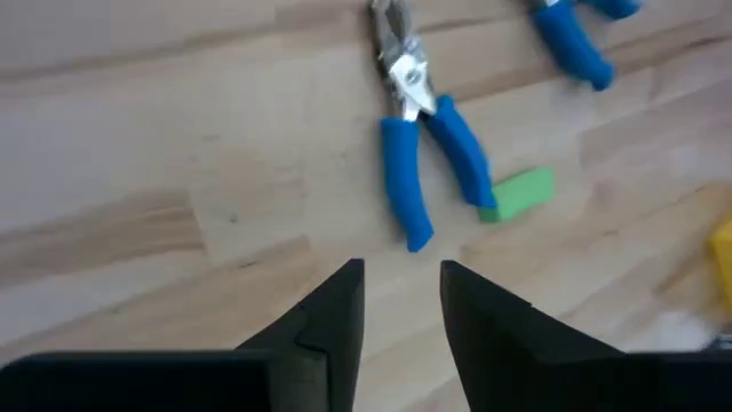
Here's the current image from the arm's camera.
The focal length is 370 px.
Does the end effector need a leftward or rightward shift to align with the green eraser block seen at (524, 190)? right
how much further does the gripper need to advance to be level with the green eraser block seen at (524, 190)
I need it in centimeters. 13.8 centimeters
